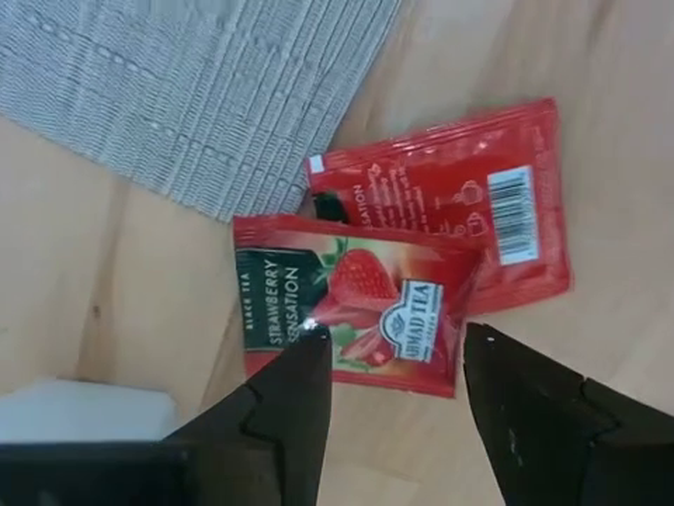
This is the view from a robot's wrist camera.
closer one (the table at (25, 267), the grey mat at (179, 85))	The grey mat.
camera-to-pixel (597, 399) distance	6.5 centimeters.
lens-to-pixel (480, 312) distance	15.0 centimeters.
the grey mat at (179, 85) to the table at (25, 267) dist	8.3 centimeters.
